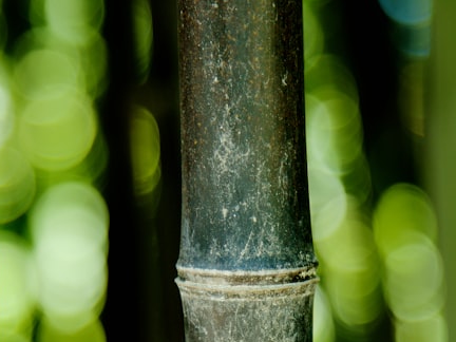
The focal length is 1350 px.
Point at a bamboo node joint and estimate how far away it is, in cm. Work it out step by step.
Location: (247, 281)
Edge pixels: (176, 281), (318, 281)
Apparent size = 318 - 176 = 142 px
Physical size ≈ 3.3 cm
Depth = focal length × physical size / apparent size = 1350 × 3.3 / 142 = 31.4 cm
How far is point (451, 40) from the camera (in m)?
0.381
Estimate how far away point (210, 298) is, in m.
0.318
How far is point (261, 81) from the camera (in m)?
0.314
